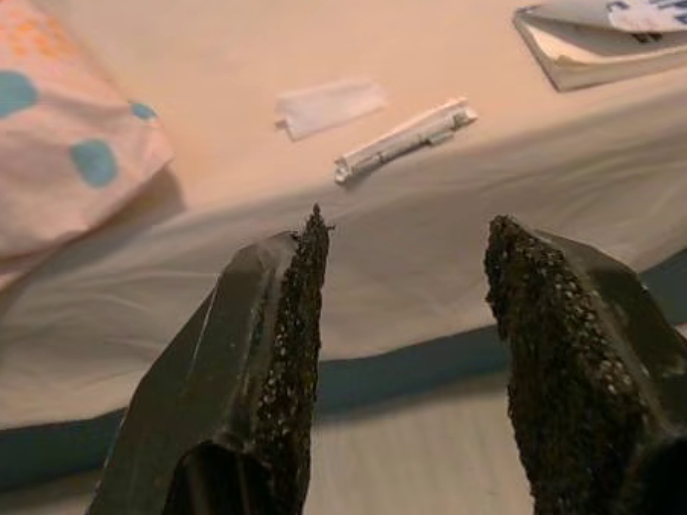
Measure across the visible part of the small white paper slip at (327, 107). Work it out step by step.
True span ≈ 12.1 cm
Edge pixels: (276, 120), (385, 93)
Apparent span = √((385 - 276)² + (120 - 93)²) = 112 px
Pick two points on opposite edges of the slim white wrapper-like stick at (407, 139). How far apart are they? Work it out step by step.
True span ≈ 15.2 cm
Edge pixels: (334, 176), (471, 108)
Apparent span = √((471 - 334)² + (176 - 108)²) = 153 px
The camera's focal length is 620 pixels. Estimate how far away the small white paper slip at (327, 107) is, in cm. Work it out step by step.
Distance from the camera = focal length × true span / apparent span = 620 × 12.1 / 112 = 67.0 cm
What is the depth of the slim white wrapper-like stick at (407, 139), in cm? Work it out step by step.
Distance from the camera = focal length × true span / apparent span = 620 × 15.2 / 153 = 61.6 cm
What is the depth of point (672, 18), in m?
0.60
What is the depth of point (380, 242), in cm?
63.5
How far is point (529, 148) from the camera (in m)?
0.59
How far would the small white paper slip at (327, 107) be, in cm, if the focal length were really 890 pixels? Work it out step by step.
Distance from the camera = focal length × true span / apparent span = 890 × 12.1 / 112 = 96.2 cm
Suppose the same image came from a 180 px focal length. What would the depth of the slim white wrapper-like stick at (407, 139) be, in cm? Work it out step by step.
Distance from the camera = focal length × true span / apparent span = 180 × 15.2 / 153 = 17.9 cm
